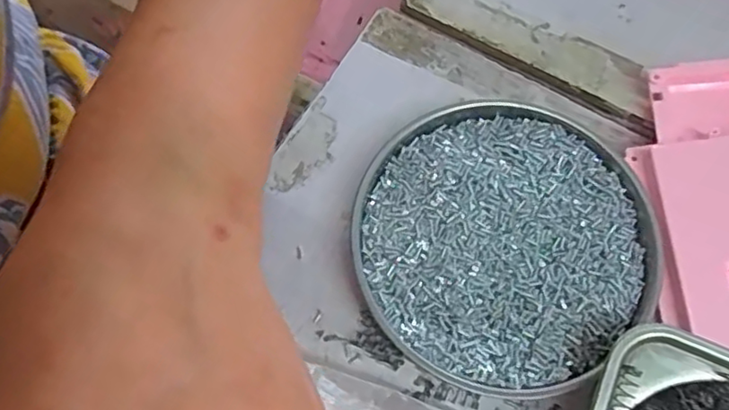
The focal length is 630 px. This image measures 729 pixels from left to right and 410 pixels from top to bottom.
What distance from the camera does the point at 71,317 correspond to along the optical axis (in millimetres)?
139

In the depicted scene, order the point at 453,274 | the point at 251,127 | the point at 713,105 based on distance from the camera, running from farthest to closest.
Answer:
the point at 713,105
the point at 453,274
the point at 251,127

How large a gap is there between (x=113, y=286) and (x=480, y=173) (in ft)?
0.622

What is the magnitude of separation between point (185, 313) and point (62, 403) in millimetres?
31

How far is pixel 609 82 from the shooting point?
326 millimetres

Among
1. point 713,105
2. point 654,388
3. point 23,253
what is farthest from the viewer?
point 713,105

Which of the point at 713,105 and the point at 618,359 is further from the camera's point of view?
the point at 713,105

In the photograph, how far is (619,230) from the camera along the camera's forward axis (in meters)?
0.289

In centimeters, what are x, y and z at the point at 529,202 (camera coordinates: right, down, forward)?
(7.7, -0.1, 29.4)

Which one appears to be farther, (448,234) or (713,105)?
(713,105)

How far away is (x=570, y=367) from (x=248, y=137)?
0.572 feet

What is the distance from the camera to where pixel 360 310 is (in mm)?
294

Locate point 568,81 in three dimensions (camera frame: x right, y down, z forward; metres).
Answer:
(0.108, -0.066, 0.329)

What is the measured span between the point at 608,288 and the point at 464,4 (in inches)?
6.70

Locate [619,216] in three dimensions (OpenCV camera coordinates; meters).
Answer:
(0.119, 0.005, 0.291)

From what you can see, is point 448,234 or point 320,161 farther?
point 320,161

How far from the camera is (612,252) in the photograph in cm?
28.6

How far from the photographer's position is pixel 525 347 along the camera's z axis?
27.4 cm

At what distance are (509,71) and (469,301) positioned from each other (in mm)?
132

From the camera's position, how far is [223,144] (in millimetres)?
177

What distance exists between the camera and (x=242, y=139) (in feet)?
0.594

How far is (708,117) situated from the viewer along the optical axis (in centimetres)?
32.3
